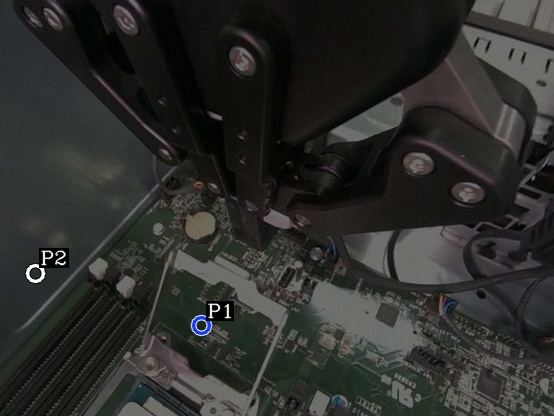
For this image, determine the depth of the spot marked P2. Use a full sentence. The spot marked P2 appears at a camera distance of 17.3 cm.
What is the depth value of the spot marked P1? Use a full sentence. Seen from the camera, the spot marked P1 lies at a depth of 19.1 cm.
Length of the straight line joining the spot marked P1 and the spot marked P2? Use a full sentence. The Euclidean distance from the spot marked P1 to the spot marked P2 measures 8.9 cm.
